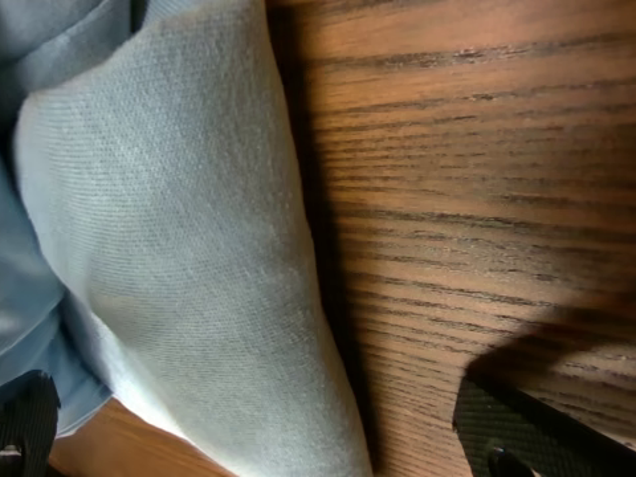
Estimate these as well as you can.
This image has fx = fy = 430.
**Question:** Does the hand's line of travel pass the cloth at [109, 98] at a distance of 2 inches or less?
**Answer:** No

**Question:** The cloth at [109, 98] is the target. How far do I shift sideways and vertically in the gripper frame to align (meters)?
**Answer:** 0.027 meters to the left; 0.061 meters up

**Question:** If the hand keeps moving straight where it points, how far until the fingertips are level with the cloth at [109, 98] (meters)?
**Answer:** 0.011 meters

